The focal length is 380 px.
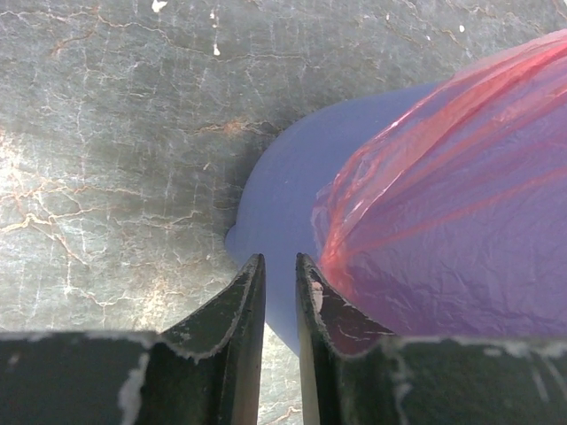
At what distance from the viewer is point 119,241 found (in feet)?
0.883

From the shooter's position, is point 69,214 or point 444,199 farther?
point 69,214

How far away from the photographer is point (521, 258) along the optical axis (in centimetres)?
9.8

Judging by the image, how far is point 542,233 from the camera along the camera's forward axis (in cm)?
9.6

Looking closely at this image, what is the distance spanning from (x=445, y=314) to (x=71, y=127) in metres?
0.240

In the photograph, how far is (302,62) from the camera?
1.051 feet

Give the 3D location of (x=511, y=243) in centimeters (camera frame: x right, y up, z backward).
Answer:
(6.0, -0.8, -10.0)

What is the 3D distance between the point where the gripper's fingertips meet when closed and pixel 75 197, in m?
0.171

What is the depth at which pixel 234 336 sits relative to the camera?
0.072m

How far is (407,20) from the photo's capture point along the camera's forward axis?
372 mm

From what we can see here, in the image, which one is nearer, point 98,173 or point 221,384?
point 221,384

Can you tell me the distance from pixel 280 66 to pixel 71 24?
14.9 centimetres

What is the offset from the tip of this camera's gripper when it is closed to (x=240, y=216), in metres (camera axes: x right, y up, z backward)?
(-0.029, 0.016, -0.126)

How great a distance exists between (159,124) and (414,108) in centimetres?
18.8

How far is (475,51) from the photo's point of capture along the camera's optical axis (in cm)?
43.0

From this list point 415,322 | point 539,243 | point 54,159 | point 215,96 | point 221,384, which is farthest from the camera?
point 215,96

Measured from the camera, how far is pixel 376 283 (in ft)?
0.424

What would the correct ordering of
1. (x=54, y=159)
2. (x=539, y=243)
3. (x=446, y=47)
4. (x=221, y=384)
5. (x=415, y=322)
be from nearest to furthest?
(x=221, y=384) < (x=539, y=243) < (x=415, y=322) < (x=54, y=159) < (x=446, y=47)

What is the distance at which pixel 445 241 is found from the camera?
0.370ft

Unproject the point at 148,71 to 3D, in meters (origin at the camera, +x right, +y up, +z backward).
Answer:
(-0.092, 0.096, -0.261)

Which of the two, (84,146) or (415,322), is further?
(84,146)

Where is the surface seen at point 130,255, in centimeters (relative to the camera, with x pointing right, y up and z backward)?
(-11.0, -3.1, -27.5)

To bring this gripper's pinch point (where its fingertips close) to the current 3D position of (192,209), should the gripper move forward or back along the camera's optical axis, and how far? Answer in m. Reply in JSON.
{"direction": "forward", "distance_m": 0.144}

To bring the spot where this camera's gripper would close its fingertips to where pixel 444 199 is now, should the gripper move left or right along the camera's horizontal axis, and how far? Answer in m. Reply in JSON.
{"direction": "right", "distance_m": 0.051}

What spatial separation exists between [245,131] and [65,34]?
134mm

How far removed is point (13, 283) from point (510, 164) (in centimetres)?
27.7

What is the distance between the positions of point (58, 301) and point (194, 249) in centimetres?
9.8
